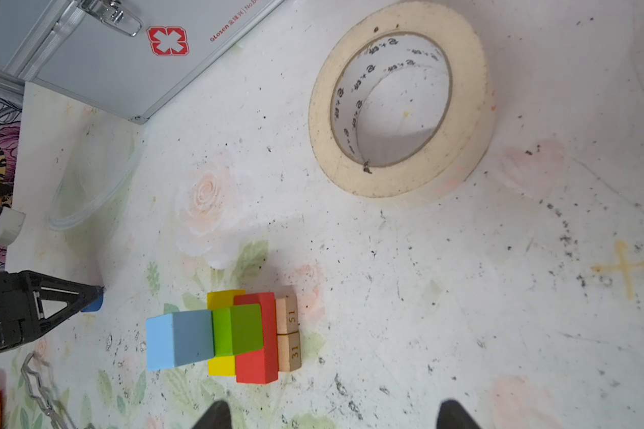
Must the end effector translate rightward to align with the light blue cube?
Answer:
No.
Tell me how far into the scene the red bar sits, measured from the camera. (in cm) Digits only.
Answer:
24.6
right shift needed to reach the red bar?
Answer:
No.
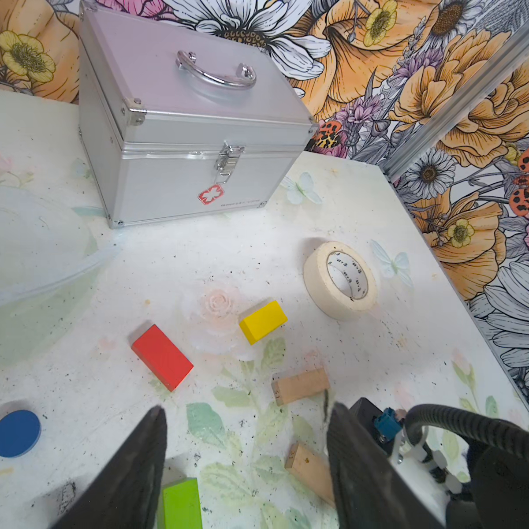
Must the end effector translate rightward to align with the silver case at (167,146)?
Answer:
No.
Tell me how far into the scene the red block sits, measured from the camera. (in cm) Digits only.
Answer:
30.5
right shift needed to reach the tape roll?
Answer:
Yes.
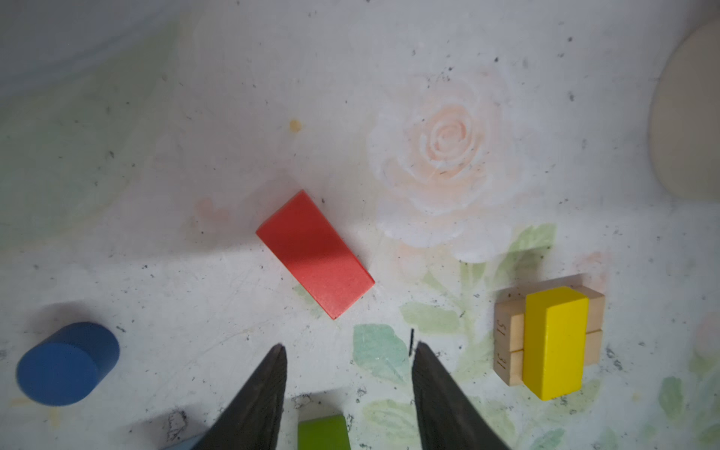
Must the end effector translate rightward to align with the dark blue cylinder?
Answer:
No.
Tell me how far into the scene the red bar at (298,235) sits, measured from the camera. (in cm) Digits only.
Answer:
12.4
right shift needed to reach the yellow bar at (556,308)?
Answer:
Yes.
